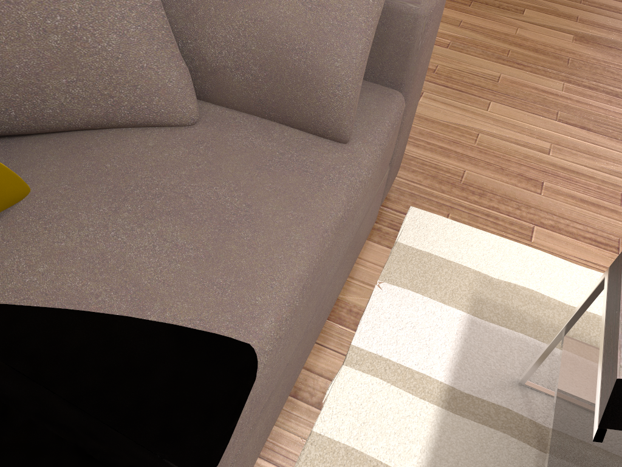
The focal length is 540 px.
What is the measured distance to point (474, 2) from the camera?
303cm

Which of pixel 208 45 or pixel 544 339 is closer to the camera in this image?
pixel 208 45

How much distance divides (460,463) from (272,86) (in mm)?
992

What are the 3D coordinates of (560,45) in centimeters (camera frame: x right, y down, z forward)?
(129, -97, 278)

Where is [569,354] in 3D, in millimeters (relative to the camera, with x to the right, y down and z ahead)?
(589, 276, 1228)

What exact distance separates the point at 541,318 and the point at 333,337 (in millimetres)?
635

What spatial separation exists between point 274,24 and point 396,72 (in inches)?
16.5

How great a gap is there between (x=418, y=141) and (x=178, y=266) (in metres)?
1.44

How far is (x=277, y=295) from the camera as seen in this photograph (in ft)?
3.06

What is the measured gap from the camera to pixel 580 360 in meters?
1.22

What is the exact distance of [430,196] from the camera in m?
1.94

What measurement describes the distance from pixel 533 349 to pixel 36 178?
52.8 inches

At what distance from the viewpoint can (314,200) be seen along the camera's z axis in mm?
1084

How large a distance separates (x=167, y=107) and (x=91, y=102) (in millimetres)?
147

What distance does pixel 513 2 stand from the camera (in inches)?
121

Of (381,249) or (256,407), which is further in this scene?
(381,249)

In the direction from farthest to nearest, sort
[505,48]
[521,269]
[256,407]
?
[505,48] > [521,269] > [256,407]

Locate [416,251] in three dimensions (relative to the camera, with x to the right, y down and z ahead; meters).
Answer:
(0.35, 0.06, 1.75)

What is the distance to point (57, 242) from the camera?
0.95m

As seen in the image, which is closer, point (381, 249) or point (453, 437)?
point (453, 437)

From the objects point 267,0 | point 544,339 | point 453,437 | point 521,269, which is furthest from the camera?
point 521,269

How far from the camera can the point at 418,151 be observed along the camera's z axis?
6.90ft

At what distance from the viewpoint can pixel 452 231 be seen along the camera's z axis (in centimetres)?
182
